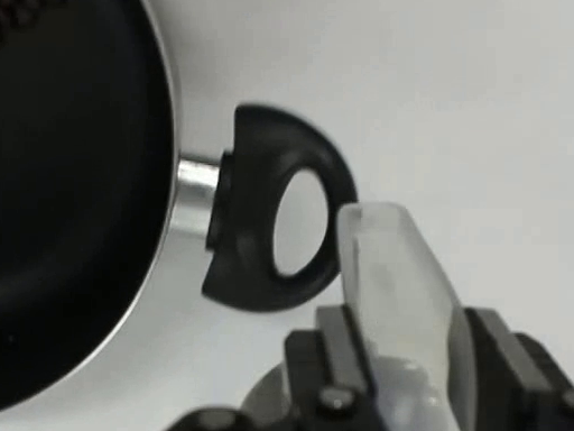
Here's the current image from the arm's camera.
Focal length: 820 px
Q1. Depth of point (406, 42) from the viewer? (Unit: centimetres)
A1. 42.2 centimetres

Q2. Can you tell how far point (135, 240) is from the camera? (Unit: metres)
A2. 0.399 metres

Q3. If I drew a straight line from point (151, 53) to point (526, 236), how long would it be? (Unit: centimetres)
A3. 22.3 centimetres

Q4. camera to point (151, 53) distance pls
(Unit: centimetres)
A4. 39.3 centimetres

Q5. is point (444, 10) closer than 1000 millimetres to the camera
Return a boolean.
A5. True

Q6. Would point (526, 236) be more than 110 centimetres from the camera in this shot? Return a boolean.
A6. False

